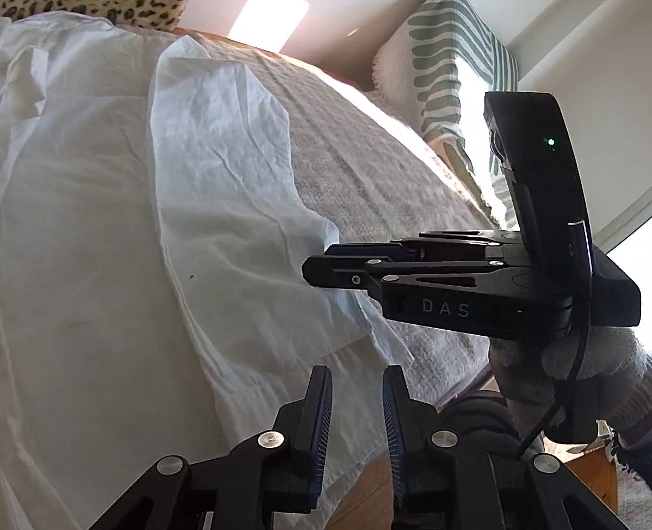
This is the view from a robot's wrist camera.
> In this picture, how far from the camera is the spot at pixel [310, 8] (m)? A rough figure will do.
0.63m.
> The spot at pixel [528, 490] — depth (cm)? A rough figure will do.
5cm.
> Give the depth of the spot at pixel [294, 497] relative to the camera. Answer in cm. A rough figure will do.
6cm.
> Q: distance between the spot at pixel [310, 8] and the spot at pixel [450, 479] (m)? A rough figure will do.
0.88m.
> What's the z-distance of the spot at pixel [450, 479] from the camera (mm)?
58mm.
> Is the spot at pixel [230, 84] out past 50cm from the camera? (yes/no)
No.
